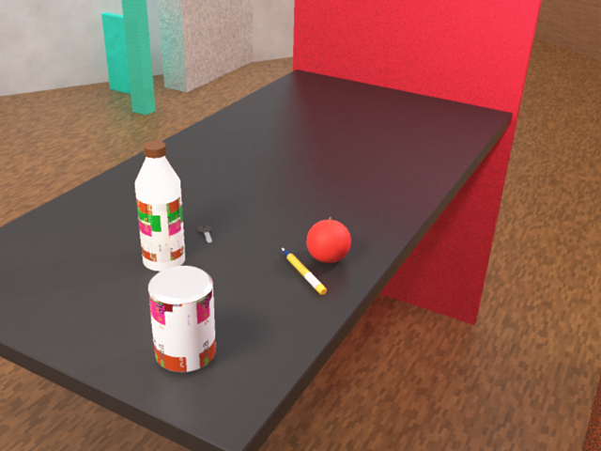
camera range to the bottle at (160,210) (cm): 95.6
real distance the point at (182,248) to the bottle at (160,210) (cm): 8.3
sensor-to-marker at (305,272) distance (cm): 99.6
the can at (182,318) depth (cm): 77.8
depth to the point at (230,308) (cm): 93.4
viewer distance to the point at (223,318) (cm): 91.5
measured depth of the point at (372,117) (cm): 155.7
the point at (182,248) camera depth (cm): 101.5
